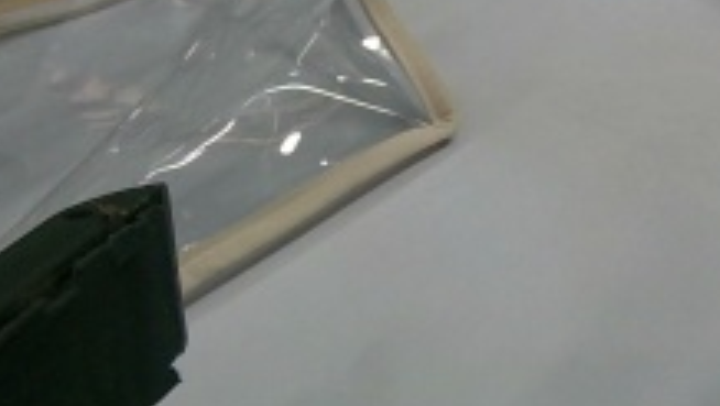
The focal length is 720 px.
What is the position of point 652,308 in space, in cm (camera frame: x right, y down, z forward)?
(8.1, 3.0, 19.1)

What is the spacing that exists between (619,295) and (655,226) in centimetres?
3.4

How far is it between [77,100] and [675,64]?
0.836 feet

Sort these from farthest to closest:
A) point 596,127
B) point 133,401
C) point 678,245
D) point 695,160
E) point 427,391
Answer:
point 596,127 > point 695,160 > point 678,245 > point 427,391 > point 133,401

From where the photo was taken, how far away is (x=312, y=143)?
0.27 meters

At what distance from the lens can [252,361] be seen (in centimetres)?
19.7

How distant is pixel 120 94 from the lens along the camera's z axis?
0.32 m

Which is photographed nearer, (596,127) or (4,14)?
(596,127)

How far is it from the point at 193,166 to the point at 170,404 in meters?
0.10

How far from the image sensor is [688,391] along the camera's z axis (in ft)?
0.56

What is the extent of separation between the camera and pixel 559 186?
0.24 metres

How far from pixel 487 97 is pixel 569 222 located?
0.273 feet

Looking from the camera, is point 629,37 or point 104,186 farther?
point 629,37

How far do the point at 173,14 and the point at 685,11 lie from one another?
0.26 metres

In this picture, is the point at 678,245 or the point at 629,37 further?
the point at 629,37

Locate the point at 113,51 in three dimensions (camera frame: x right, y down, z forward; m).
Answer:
(-0.114, -0.072, 0.357)

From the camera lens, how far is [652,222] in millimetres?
217

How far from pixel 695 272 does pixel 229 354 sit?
0.13 meters

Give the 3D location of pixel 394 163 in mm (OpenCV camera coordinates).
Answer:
(13, -14, 251)

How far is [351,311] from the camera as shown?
20.6 cm

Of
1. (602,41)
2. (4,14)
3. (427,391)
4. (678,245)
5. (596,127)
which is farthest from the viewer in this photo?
(4,14)

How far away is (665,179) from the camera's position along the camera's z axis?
233mm

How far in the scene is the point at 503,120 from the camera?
273 mm
